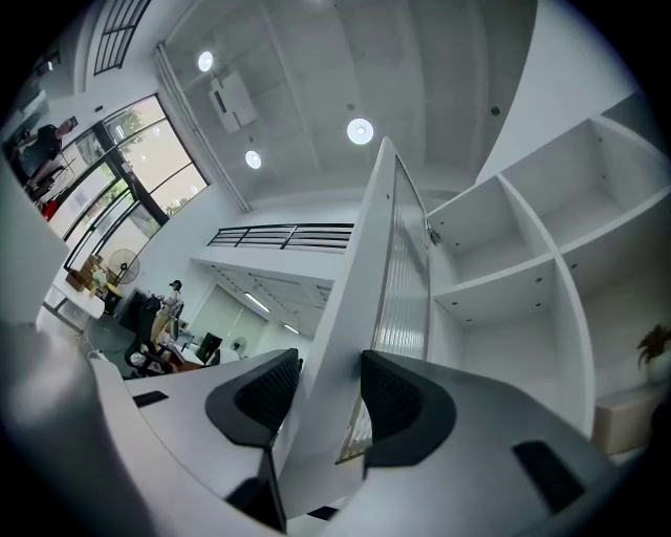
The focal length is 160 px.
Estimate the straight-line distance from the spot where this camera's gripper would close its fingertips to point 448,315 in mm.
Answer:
401

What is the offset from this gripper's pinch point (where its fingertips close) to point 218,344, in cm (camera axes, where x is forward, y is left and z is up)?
(434.0, 375.3, -227.8)

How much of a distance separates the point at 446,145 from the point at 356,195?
2415 millimetres

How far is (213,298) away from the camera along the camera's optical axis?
15.138ft

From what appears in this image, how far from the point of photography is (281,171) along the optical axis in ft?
13.57

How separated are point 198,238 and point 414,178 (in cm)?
598.8

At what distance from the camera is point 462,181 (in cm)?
260.7

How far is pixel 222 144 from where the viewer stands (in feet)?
10.64

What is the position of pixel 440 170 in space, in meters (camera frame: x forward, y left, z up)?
(2.828, -2.513, 2.392)

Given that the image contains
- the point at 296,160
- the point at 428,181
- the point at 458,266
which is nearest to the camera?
the point at 458,266

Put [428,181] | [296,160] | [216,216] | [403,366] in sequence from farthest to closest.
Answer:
[216,216]
[296,160]
[428,181]
[403,366]

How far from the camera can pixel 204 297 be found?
4325mm

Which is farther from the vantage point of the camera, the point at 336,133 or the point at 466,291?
the point at 336,133

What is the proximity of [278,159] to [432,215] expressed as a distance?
193.98 inches

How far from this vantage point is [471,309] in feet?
1.08

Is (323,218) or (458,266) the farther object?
(323,218)

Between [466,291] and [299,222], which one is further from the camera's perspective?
[299,222]

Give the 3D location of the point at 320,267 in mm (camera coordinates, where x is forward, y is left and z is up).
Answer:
(2262, 152, 99)

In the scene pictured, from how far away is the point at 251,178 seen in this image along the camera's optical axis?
4511 mm

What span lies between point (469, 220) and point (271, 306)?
5.30 meters

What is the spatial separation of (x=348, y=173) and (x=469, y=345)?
431.4 centimetres

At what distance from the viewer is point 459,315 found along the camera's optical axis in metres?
0.36

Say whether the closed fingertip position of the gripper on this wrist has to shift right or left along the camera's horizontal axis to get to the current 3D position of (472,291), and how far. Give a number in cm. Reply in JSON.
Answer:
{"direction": "right", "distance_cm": 31.3}

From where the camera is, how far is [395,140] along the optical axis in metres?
2.79

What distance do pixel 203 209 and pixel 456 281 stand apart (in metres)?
5.75

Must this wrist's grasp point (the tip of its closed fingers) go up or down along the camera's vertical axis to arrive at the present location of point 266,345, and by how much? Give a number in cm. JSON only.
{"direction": "down", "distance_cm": 312.7}

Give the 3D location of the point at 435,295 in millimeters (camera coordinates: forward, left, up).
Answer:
(321, -237, -46)
